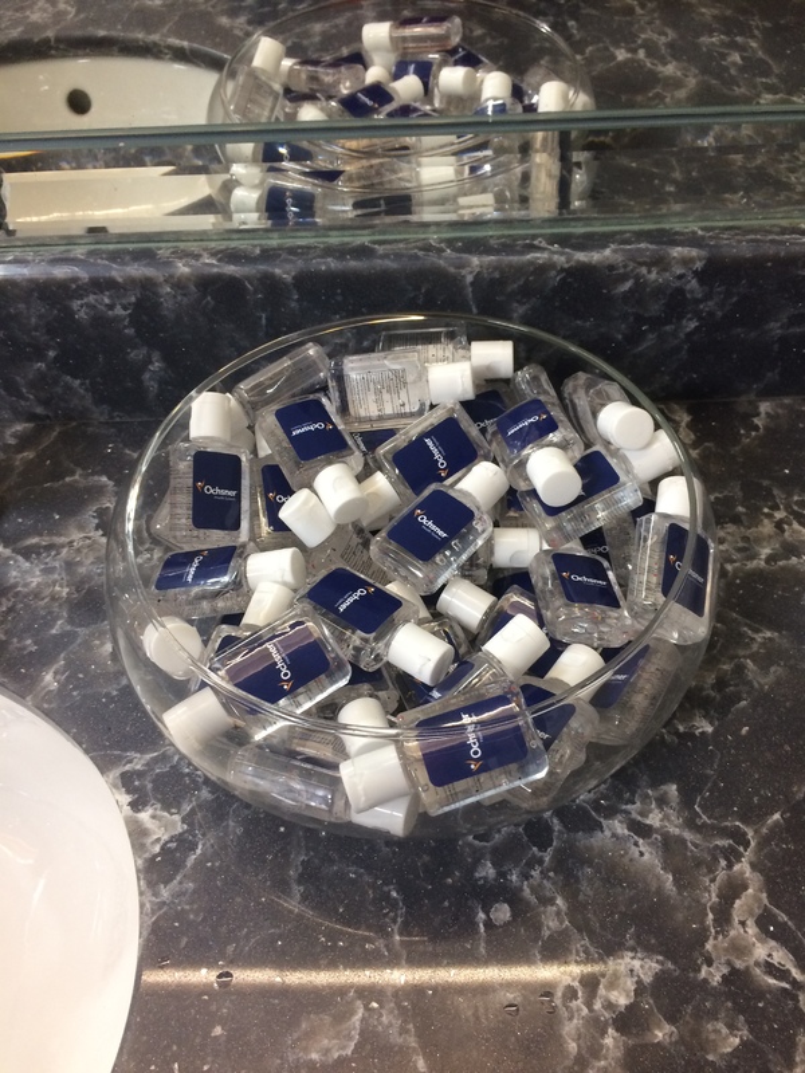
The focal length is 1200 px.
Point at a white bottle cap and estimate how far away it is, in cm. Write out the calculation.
Location: (374, 778)
Edges: (345, 789), (403, 767)
Apparent size = √((403 - 345)² + (789 - 767)²) = 62 px
Actual size ≈ 2.2 cm
Distance = focal length × actual size / apparent size = 1200 × 2.2 / 62 = 42.6 cm
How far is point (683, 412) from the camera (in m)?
0.589
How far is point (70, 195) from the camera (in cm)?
52.2
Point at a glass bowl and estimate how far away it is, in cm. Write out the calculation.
Location: (321, 743)
Edges: (112, 631), (702, 652)
Apparent size = √((702 - 112)² + (652 - 631)²) = 590 px
Actual size ≈ 22.4 cm
Distance = focal length × actual size / apparent size = 1200 × 22.4 / 590 = 45.6 cm
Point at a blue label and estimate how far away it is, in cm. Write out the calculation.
Location: (472, 741)
Edges: (423, 761), (521, 722)
Apparent size = √((521 - 423)² + (761 - 722)²) = 105 px
Actual size ≈ 3.7 cm
Distance = focal length × actual size / apparent size = 1200 × 3.7 / 105 = 42.3 cm
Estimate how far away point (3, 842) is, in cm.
51.1
